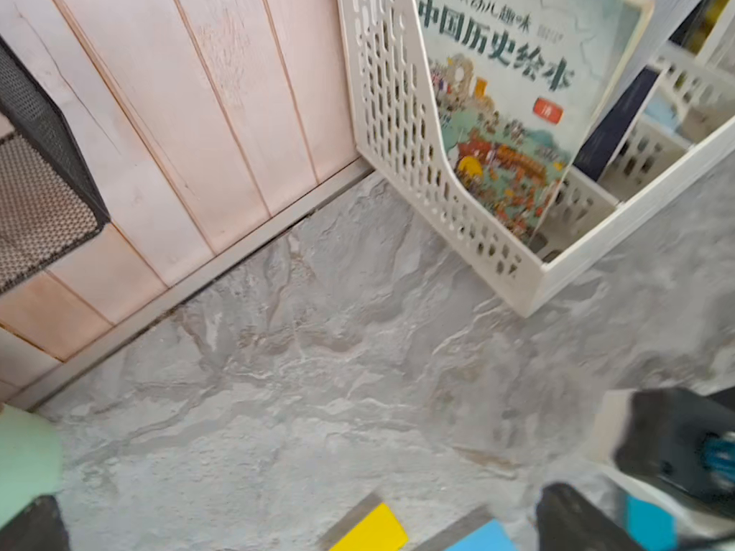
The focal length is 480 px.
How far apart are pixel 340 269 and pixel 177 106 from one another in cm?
21.7

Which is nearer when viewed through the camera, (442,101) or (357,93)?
(442,101)

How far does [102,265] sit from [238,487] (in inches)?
9.37

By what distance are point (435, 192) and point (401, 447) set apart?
217mm

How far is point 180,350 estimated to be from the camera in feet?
1.566

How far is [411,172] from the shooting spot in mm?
490

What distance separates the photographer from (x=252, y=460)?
43.0 cm

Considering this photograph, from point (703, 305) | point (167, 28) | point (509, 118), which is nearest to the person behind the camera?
point (167, 28)

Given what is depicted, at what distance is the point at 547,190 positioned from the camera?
0.409m

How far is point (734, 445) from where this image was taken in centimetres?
17.9

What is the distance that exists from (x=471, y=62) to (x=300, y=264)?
0.245 metres

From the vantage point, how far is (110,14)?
312mm

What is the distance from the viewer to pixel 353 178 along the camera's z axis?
566 millimetres

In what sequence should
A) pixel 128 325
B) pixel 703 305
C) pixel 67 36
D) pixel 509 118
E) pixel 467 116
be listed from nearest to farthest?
pixel 67 36 → pixel 509 118 → pixel 467 116 → pixel 703 305 → pixel 128 325

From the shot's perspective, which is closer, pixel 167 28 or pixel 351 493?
pixel 167 28

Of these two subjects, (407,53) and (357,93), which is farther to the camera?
(357,93)

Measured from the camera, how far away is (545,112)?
374 mm

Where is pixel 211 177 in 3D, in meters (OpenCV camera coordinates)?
(-0.161, -0.093, 0.470)

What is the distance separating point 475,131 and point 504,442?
9.61 inches

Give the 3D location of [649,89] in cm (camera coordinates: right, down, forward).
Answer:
(22.1, -14.1, 40.9)

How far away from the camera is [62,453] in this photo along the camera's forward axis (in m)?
0.444

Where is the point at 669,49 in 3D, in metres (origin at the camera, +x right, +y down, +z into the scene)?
(0.266, -0.191, 0.458)

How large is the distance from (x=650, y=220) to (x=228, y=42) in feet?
1.375
